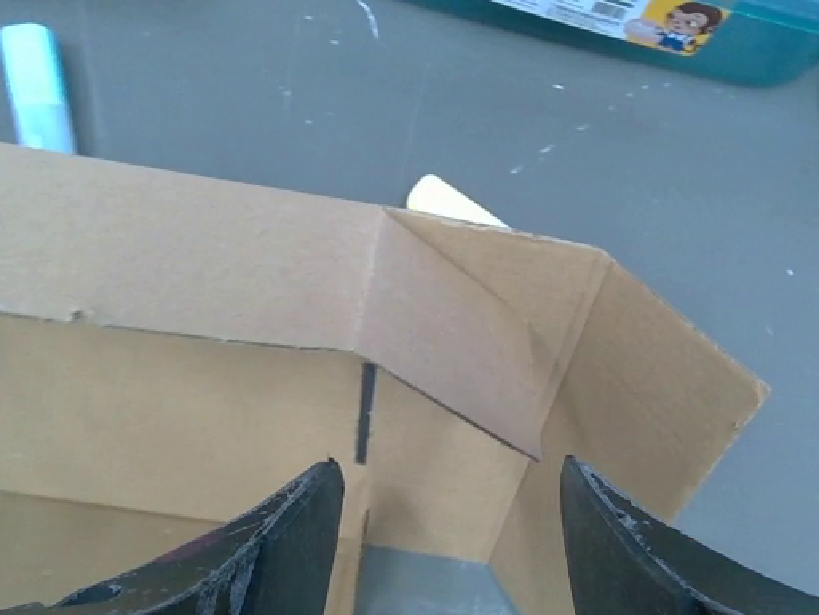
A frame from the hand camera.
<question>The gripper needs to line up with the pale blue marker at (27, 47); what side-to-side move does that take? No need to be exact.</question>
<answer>0.21 metres to the left</answer>
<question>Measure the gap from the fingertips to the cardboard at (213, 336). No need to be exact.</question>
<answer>Approximately 0.06 metres</answer>
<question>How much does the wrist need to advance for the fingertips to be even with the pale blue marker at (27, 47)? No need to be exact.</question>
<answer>Approximately 0.25 metres</answer>
